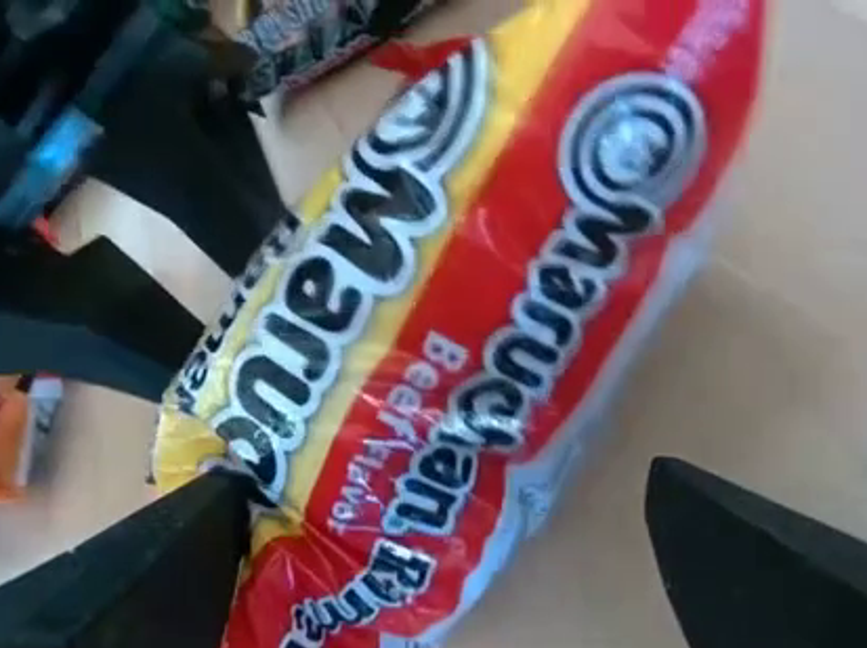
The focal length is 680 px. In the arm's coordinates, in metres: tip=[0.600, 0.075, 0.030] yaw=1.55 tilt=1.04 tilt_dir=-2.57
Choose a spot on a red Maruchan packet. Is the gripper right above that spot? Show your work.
Red Maruchan packet: pixel (402, 378)
Where the gripper would land: (447, 495)
Offset right in the image ≈ 0.012 m (measured parallel to the ground, though from here the point appears left of the landing spot)
Offset up in the image ≈ 0.009 m
Image right, in the arm's axes = (cos(yaw), sin(yaw)) = (cos(1.55), sin(1.55)) = (0.021, 1.000)
Image up, in the arm's axes = (-sin(yaw), cos(yaw)) = (-1.000, 0.021)
Move = offset right × image right + offset up × image up = 0.012 × (0.021, 1.000) + 0.009 × (-1.000, 0.021) = (-0.009, 0.012) m
Target = tip + move = (0.600, 0.075) + (-0.009, 0.012) = (0.591, 0.087) m
Distance to move = √((-0.009)² + 0.012²) = 0.015 m
Lined up (within 0.02 m)? 0.015 < 0.02, so yes
